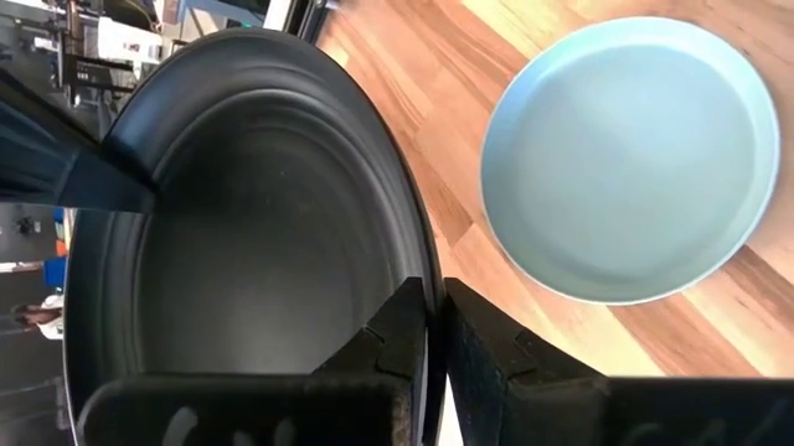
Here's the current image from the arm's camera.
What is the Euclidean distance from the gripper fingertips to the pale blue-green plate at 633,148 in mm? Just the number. 226
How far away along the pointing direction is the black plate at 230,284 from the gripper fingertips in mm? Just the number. 54
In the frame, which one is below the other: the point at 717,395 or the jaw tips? the point at 717,395
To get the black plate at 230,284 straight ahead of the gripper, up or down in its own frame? down
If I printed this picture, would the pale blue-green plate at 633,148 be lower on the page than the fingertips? no
